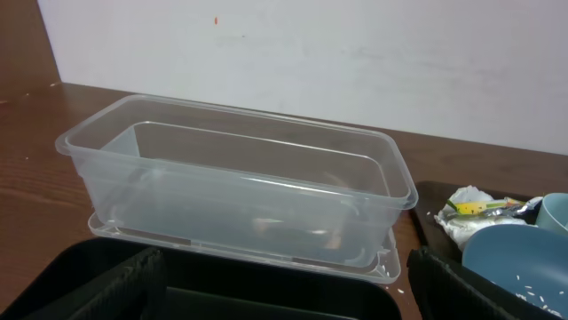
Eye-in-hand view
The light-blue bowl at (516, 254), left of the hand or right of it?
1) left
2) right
2)
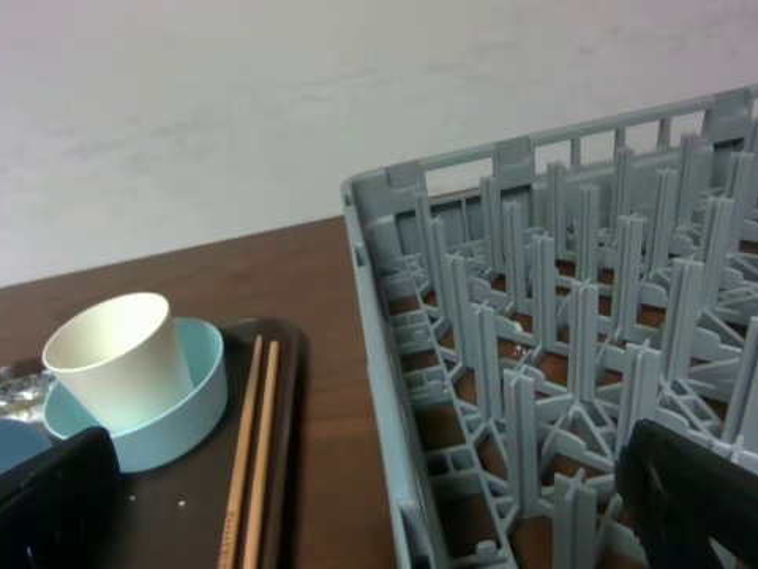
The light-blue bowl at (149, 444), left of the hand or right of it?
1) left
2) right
1)
